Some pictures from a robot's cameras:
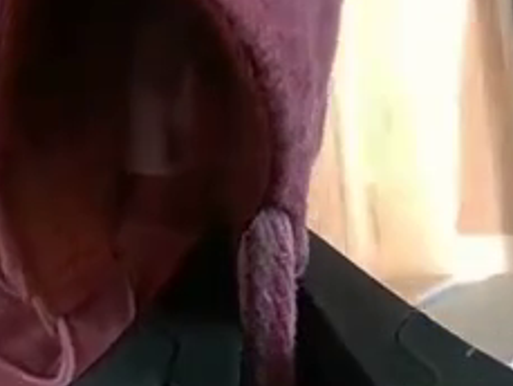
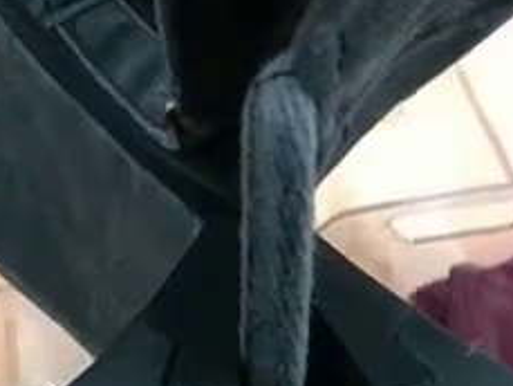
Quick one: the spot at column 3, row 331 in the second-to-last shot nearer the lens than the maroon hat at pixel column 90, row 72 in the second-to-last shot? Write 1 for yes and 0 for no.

0

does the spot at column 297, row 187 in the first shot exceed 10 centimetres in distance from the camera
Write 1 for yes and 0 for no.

0

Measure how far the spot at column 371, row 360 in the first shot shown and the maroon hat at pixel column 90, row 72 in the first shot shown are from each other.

The distance is about 6.9 centimetres.

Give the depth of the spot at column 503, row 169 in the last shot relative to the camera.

It's 47.2 centimetres away.

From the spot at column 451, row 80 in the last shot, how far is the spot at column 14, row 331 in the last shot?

Somewhere around 32.8 centimetres.

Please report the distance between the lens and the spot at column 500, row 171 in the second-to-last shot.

39.2 centimetres, roughly.

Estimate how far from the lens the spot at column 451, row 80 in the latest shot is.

50.8 centimetres from the camera.

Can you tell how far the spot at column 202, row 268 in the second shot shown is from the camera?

The spot at column 202, row 268 in the second shot shown sits about 8.8 centimetres away.

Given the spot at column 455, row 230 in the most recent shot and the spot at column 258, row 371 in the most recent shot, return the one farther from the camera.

The spot at column 455, row 230 in the most recent shot, I'd say.

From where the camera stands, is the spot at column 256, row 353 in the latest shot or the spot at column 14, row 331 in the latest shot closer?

The spot at column 256, row 353 in the latest shot is nearer the lens.

